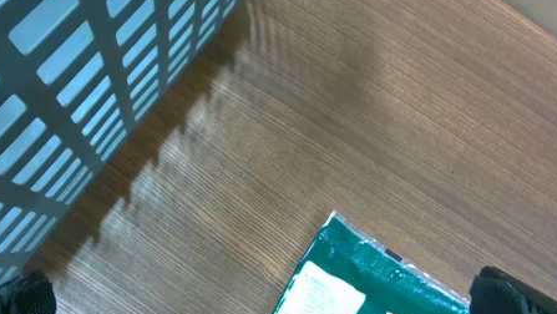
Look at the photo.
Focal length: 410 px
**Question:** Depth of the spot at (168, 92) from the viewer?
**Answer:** approximately 13.7 inches

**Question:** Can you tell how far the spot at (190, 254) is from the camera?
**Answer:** approximately 12.3 inches

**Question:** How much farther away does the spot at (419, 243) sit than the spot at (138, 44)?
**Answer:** approximately 5.7 inches

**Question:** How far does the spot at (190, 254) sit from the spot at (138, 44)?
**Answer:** approximately 6.8 inches

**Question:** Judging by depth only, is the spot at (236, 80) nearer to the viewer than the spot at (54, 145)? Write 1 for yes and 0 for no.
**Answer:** 0

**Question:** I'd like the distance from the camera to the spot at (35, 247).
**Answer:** approximately 10.0 inches

